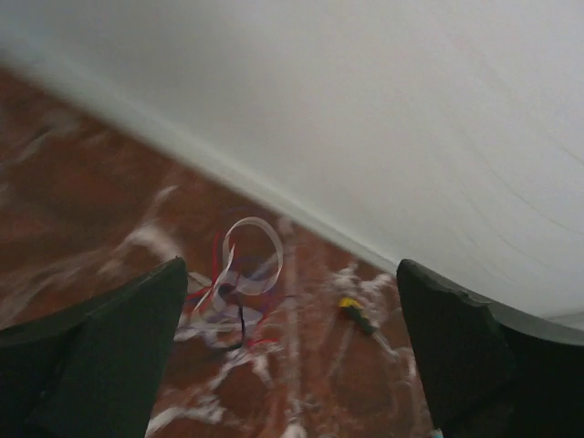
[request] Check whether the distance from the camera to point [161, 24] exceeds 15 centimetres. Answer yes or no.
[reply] yes
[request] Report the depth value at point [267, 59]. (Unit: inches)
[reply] 14.4 inches
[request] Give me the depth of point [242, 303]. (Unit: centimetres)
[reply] 45.4 centimetres
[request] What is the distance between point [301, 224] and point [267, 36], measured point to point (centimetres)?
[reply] 29.7 centimetres
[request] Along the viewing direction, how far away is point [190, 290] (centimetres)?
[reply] 41.5 centimetres
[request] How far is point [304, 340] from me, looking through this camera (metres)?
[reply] 0.498 metres
